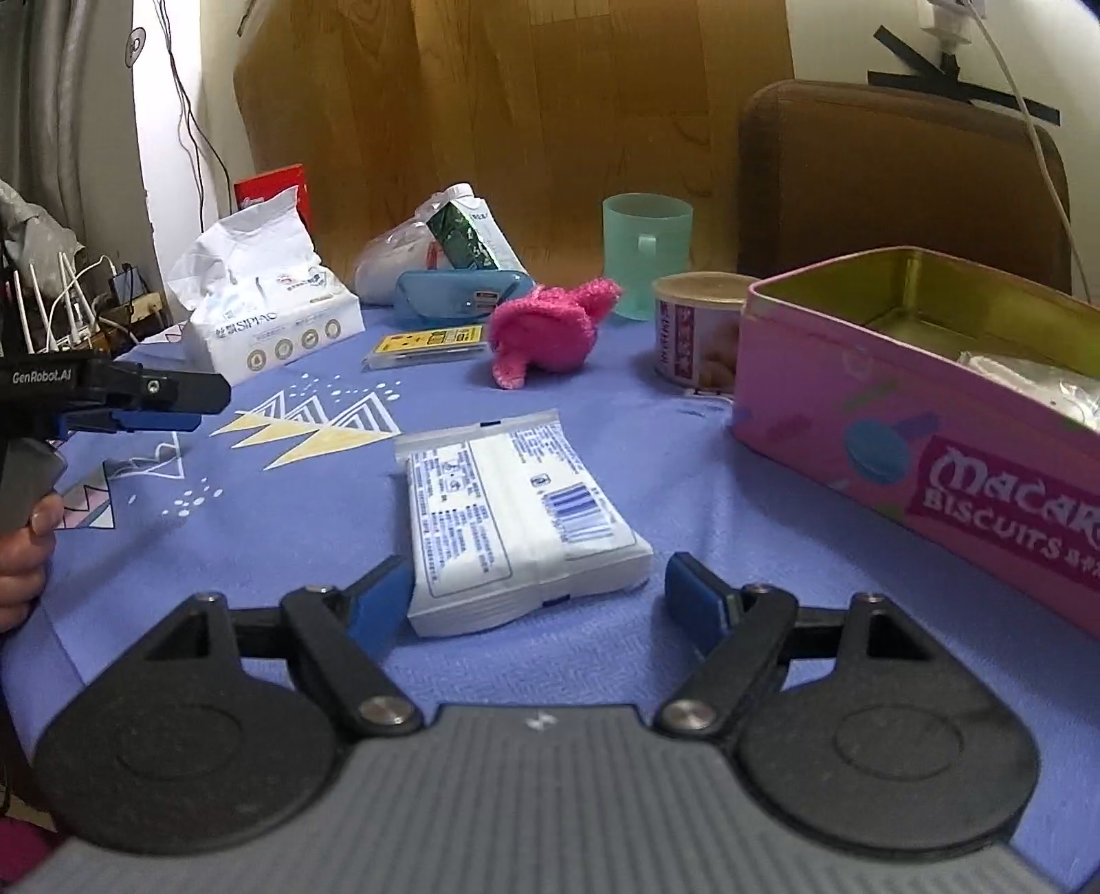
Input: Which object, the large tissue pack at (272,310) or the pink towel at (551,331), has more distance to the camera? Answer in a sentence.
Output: For the large tissue pack at (272,310) versus the pink towel at (551,331), the deeper object is the large tissue pack.
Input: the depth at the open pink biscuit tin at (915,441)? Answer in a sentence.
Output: From the viewpoint of this photo, the open pink biscuit tin at (915,441) is 5.8 in away.
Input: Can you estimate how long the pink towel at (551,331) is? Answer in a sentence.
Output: The estimate for the length of the pink towel at (551,331) is 3.2 in.
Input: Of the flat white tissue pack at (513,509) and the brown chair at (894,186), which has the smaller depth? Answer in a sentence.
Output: Depth-wise, of the flat white tissue pack at (513,509) and the brown chair at (894,186), the nearer is the flat white tissue pack.
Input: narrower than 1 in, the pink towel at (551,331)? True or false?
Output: false
